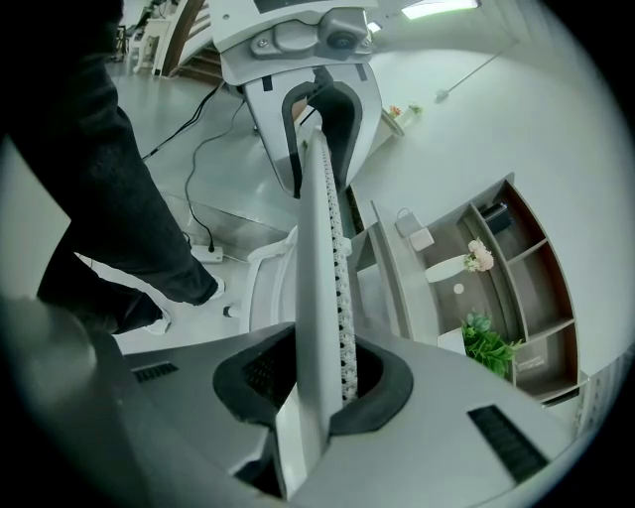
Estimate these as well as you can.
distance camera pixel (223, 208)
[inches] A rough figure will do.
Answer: Roughly 25in.
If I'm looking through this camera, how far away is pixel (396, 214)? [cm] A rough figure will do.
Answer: Roughly 97cm.
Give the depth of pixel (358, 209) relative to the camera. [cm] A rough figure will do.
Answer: Roughly 129cm.
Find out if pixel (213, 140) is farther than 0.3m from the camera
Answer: Yes.
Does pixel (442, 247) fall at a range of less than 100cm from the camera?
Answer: Yes.
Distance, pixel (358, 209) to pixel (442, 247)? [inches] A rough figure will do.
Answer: Roughly 30in.
